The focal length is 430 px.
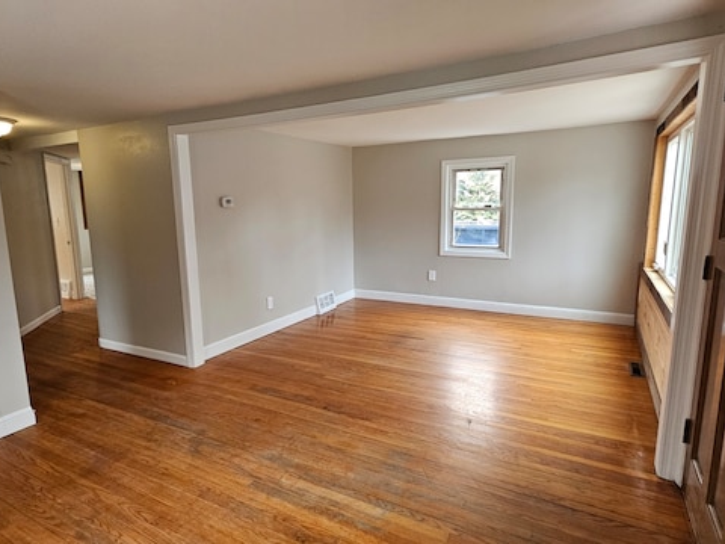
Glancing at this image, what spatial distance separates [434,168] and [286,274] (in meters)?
2.40

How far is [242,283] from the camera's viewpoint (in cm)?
439

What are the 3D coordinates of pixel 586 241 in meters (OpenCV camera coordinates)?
(2.50, -0.35, 5.02)

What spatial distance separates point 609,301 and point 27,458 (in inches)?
213

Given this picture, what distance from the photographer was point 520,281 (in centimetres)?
544

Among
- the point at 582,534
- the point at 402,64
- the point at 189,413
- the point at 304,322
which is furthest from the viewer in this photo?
the point at 304,322

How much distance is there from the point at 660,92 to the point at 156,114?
3935 mm

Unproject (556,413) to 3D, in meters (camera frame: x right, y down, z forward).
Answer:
(1.28, 0.94, 2.96)

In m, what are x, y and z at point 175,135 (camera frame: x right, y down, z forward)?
(-1.53, -1.12, 3.48)

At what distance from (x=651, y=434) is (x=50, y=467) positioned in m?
3.49

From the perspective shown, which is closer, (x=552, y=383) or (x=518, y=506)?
(x=518, y=506)

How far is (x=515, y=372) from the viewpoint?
3.65 meters

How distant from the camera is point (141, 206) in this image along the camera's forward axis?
3796mm

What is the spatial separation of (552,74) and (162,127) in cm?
295

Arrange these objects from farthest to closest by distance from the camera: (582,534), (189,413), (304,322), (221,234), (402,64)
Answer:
(304,322), (221,234), (189,413), (402,64), (582,534)

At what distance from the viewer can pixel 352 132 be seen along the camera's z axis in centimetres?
479

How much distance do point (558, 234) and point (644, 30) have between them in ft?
11.1

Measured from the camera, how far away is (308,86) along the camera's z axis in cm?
280

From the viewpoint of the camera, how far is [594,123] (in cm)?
467

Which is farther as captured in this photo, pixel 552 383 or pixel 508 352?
pixel 508 352

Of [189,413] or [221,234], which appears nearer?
[189,413]

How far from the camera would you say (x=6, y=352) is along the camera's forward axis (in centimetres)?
270

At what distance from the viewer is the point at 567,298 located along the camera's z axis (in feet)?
17.1
